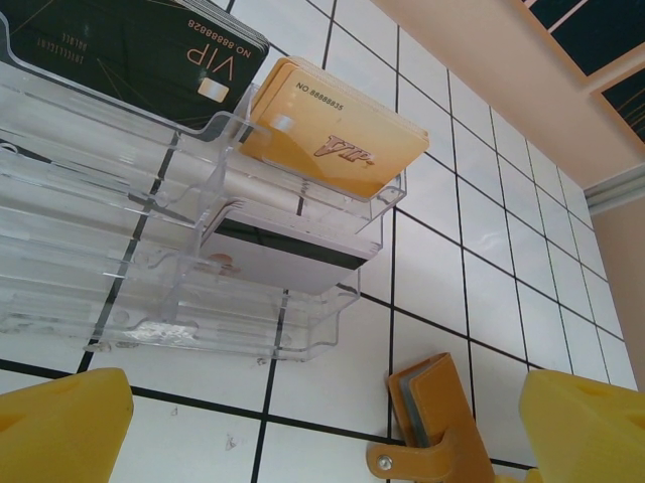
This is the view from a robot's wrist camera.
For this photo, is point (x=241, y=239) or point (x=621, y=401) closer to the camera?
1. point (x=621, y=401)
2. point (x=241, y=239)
1

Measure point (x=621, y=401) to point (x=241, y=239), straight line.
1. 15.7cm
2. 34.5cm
1

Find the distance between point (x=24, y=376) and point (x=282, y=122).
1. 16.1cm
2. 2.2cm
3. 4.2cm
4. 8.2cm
1

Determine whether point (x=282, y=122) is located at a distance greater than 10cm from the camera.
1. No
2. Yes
2

